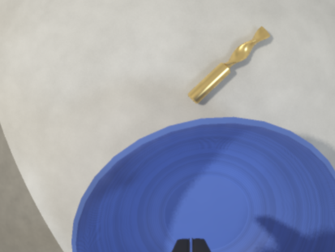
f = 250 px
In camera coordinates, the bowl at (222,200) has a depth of 0.196 m.
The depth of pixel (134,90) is 0.194 m.
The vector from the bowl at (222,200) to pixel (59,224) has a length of 0.156 m.
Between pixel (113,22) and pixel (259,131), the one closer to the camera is pixel (259,131).
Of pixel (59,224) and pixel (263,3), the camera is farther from pixel (59,224).
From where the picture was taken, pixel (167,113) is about 0.195 m away.
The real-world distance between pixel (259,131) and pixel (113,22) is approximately 0.142 m.
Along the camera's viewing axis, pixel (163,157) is 0.173 m out.
